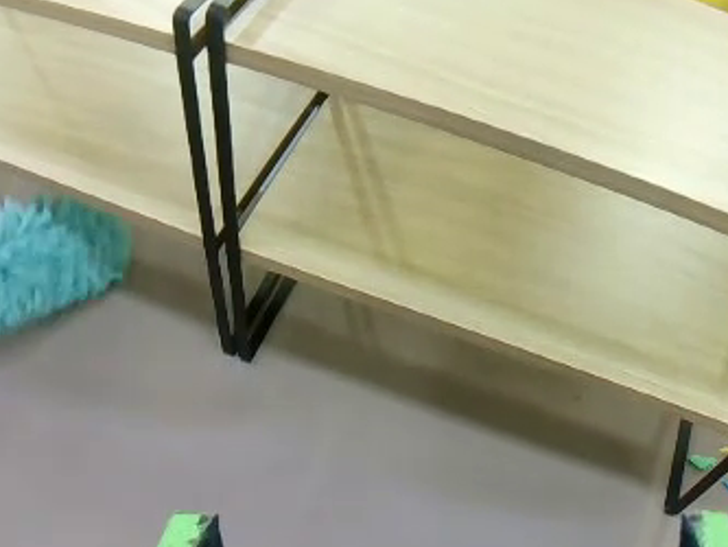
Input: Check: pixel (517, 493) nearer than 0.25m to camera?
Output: No
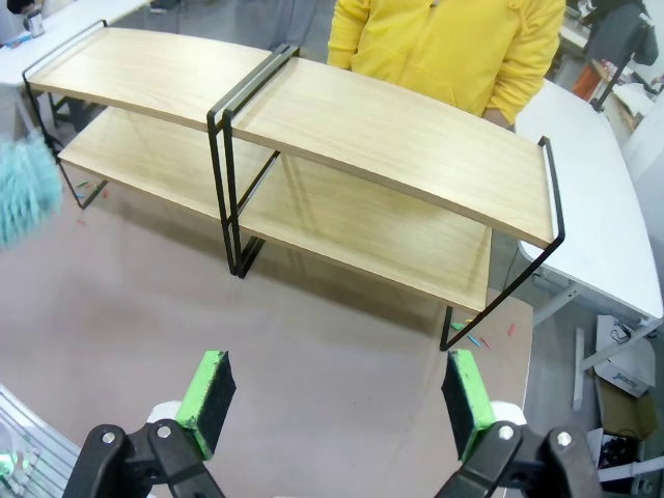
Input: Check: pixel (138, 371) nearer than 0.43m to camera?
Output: No
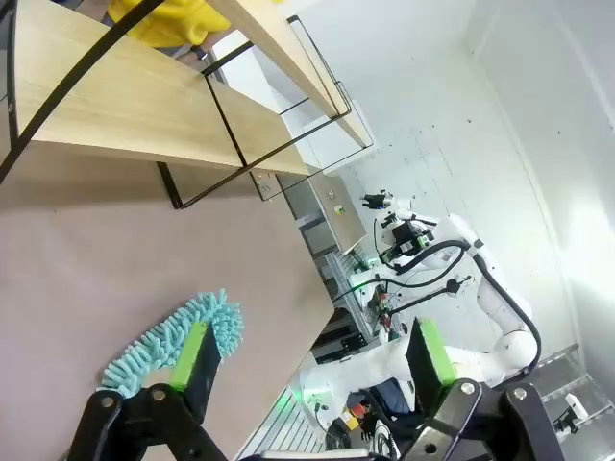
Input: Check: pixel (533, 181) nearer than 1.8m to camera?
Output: No
